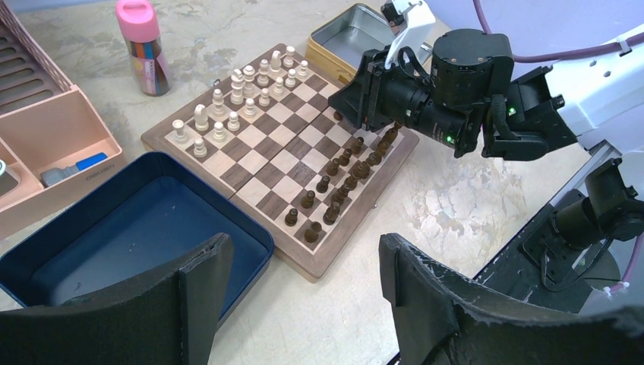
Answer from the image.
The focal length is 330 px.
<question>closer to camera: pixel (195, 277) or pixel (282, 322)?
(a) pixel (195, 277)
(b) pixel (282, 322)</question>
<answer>a</answer>
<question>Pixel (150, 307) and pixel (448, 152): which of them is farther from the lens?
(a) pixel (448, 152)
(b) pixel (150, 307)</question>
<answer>a</answer>
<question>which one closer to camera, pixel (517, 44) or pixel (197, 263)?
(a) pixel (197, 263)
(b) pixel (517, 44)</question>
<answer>a</answer>
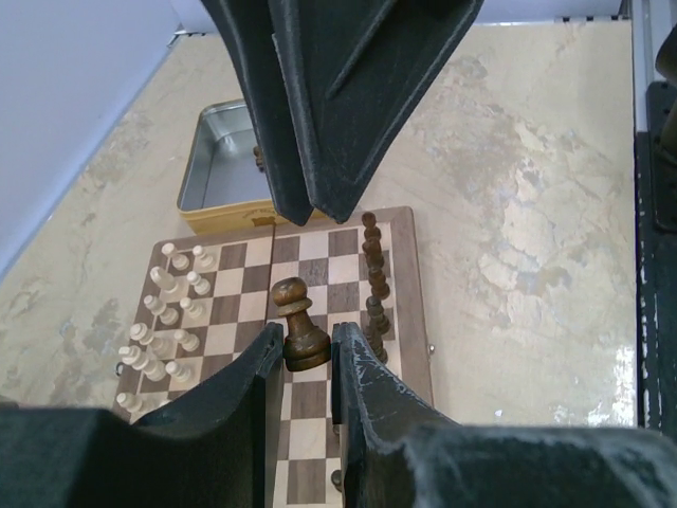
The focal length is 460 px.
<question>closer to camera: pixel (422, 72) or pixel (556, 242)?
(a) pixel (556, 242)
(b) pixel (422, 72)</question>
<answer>b</answer>
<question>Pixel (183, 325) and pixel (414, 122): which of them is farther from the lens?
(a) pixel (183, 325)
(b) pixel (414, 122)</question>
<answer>b</answer>
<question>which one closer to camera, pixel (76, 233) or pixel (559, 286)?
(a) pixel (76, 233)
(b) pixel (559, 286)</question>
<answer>b</answer>
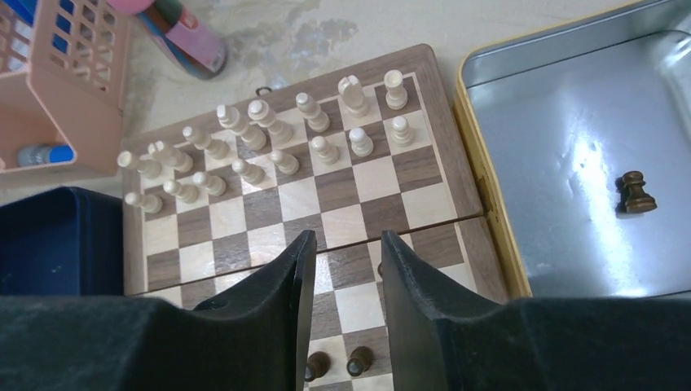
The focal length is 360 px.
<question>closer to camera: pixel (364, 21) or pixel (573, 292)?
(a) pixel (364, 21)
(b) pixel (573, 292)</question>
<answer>b</answer>
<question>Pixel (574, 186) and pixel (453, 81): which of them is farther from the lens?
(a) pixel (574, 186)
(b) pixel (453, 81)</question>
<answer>b</answer>
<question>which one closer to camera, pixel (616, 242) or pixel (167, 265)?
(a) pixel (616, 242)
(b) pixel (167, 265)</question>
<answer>a</answer>
